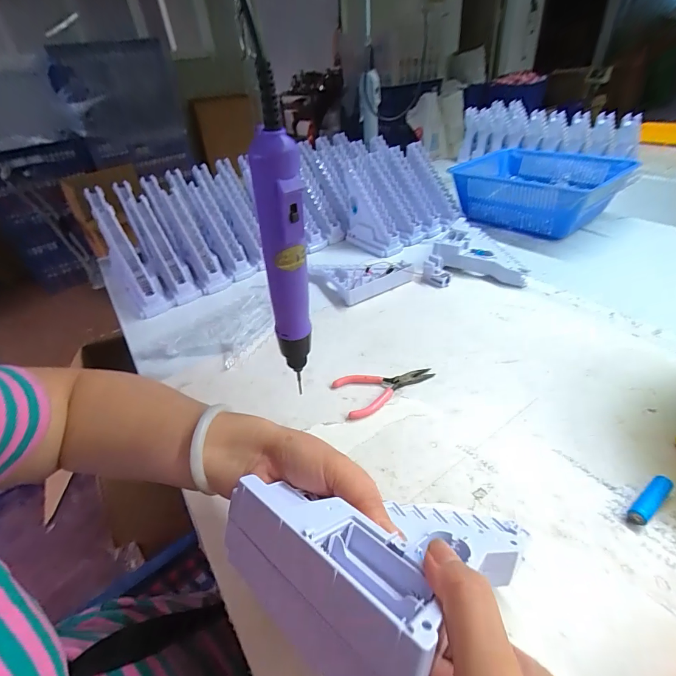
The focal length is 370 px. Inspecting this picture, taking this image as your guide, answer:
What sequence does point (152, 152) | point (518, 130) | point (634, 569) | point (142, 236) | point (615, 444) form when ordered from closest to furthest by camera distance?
point (634, 569), point (615, 444), point (142, 236), point (518, 130), point (152, 152)

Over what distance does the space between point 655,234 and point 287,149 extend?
2.545 ft

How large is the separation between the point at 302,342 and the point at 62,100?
2.357 meters

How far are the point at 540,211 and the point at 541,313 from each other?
0.276m

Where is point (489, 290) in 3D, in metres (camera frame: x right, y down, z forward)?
(0.243, -0.075, 0.590)

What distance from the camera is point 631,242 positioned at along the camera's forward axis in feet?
2.255

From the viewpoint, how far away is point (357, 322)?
56.4cm

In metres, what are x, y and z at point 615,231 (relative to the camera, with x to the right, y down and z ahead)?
(0.550, -0.210, 0.732)

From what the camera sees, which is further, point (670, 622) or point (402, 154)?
point (402, 154)

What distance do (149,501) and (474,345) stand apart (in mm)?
520

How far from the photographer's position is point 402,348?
50.1 cm

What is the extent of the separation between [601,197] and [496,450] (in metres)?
0.561

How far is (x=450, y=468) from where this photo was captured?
1.150 feet

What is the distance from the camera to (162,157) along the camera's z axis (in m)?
2.030

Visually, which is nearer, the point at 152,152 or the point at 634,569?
the point at 634,569

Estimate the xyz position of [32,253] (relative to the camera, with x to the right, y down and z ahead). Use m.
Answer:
(-1.759, -0.488, 2.125)

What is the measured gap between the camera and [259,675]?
0.250 meters

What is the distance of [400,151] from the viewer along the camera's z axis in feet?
2.446

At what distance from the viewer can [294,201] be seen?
0.246m

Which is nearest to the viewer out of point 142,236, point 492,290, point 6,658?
point 6,658

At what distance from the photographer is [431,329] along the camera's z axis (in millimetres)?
523

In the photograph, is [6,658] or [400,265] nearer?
[6,658]

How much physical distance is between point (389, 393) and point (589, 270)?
0.480 metres
